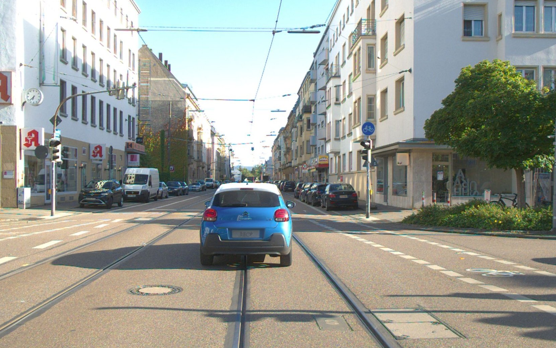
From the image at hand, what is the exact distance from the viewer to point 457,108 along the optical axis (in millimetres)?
19835

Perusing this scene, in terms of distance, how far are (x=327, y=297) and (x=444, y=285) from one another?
2134mm

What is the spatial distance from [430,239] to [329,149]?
37889 millimetres

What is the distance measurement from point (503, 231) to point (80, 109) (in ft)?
94.5

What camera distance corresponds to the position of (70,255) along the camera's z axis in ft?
38.2

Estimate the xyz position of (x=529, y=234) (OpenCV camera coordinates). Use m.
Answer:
(7.96, 1.82, 17.24)

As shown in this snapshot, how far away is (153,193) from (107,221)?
19.9m

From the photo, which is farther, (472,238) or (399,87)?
(399,87)

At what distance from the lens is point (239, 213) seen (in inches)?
366

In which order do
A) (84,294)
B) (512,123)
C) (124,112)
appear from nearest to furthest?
1. (84,294)
2. (512,123)
3. (124,112)

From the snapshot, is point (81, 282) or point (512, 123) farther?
point (512, 123)

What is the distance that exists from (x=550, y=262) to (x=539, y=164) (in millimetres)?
8817

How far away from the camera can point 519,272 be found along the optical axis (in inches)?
385

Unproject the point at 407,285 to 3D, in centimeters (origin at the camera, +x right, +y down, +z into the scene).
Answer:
(197, 161, 824)

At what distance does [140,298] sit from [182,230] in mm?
10336

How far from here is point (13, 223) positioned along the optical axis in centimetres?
2002

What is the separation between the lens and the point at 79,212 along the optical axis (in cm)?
2729

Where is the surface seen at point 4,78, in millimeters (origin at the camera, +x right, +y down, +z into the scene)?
(-13606, -4520, 26960)

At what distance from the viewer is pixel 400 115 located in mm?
30434

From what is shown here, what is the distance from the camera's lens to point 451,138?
72.6ft

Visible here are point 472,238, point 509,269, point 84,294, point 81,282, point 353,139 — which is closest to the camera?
point 84,294

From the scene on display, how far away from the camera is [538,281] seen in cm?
879
